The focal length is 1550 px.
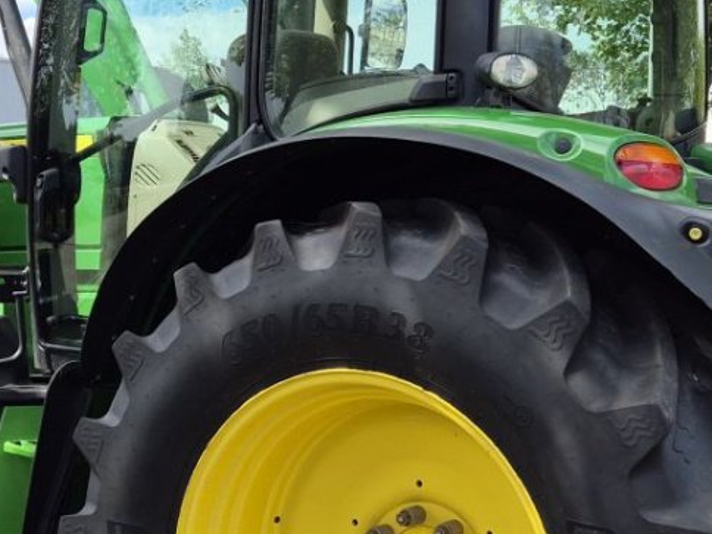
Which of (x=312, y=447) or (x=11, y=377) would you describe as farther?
(x=11, y=377)

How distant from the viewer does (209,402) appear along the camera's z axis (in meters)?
3.16

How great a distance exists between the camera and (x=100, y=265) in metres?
4.14

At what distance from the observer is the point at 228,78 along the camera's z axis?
3777 mm

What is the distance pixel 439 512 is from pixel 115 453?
70 centimetres

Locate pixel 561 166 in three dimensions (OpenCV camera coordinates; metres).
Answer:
(0.38, -0.18, 2.90)

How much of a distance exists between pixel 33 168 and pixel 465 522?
5.78 ft

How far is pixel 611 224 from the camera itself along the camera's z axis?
2934 millimetres

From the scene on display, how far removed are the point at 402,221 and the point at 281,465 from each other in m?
0.62

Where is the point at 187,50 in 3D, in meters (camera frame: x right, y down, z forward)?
(-0.42, -0.54, 3.89)

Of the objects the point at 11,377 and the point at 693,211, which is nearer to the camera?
the point at 693,211

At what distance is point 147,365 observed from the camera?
3.23 m

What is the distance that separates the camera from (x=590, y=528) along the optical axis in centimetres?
272

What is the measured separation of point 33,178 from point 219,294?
131cm

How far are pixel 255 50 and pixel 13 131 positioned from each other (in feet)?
4.29

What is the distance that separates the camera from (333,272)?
2984 millimetres

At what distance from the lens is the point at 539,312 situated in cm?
280

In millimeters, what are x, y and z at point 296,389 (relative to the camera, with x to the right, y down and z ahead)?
(-121, 246, 3094)

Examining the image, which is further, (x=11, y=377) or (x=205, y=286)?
(x=11, y=377)

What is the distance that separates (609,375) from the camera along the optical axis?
2.78m

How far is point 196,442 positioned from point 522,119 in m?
0.94
